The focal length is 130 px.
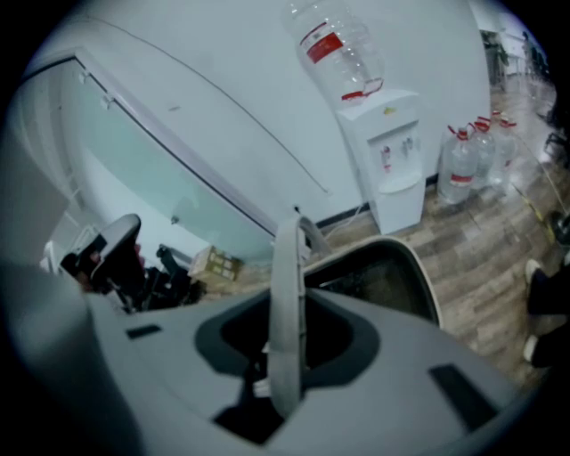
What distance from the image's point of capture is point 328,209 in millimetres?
1039

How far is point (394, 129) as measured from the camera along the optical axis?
357 mm

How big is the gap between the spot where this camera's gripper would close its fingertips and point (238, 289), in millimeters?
1695

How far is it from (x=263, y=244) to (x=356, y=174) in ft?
2.87

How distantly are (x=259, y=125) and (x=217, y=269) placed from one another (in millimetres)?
1589

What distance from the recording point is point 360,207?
979mm

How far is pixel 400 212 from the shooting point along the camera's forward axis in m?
0.65

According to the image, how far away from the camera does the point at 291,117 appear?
58.0cm

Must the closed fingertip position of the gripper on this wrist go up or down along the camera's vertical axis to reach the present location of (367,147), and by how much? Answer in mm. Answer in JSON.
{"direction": "up", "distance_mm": 350}

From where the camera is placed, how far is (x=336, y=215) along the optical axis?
3.513ft

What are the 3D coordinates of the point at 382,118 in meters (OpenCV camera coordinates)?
(0.331, -0.374, 0.332)

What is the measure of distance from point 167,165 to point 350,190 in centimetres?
112.3

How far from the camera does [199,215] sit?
89.8 cm

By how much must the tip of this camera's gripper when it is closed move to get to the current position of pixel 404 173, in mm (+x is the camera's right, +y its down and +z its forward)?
(555, -298, 378)

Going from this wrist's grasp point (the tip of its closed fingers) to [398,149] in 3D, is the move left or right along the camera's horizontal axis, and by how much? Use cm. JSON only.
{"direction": "right", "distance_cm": 46.2}

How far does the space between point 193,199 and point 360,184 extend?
1104 mm

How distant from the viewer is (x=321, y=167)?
787mm

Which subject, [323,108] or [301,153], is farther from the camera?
[301,153]

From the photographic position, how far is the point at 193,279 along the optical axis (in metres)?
2.15

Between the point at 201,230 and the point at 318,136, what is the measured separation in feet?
3.87

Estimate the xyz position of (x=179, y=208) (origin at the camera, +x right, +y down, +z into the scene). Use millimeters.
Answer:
(-835, -130, 874)

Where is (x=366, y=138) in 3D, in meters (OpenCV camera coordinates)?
(0.289, -0.319, 0.399)

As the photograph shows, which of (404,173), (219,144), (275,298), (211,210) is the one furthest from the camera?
(211,210)

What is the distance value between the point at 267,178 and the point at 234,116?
1.407 ft

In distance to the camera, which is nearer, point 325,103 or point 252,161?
point 325,103

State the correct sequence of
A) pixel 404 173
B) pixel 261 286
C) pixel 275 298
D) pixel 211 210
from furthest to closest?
1. pixel 261 286
2. pixel 211 210
3. pixel 404 173
4. pixel 275 298

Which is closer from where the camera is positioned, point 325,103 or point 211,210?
point 325,103
